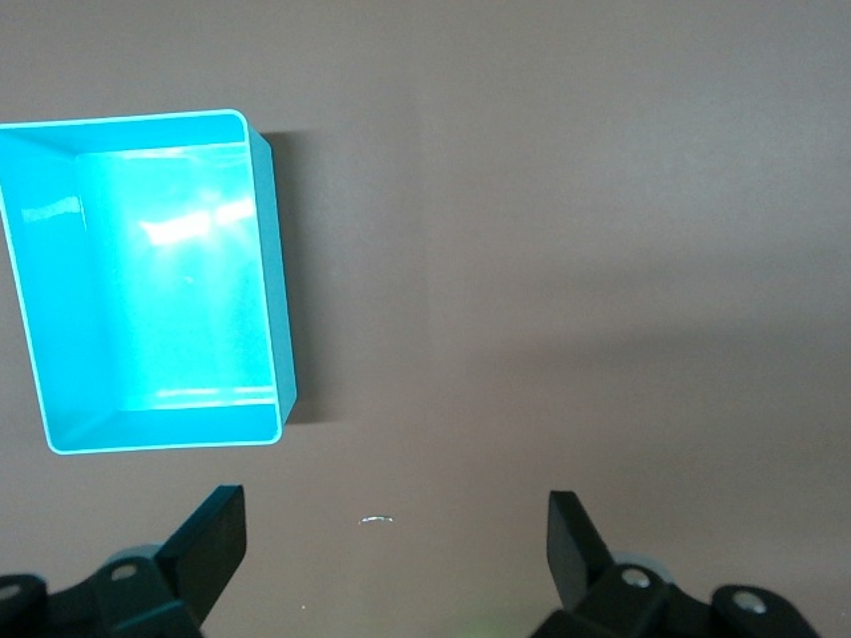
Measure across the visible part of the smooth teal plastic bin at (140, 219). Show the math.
Actual size ≈ 32.2 cm
Edge pixels: (129, 117), (163, 447)
Apparent size = √((163 - 129)² + (447 - 117)²) = 332 px
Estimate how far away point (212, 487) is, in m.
0.63
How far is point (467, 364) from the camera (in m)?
0.61
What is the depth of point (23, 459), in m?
0.63
